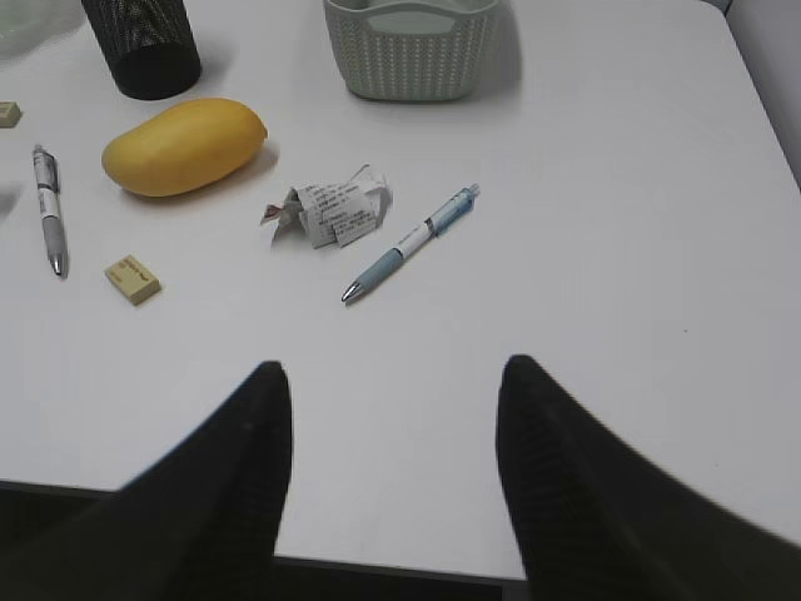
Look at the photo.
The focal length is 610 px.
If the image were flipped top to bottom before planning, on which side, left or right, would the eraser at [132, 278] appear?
Left
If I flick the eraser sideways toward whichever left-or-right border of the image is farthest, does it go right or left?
Right
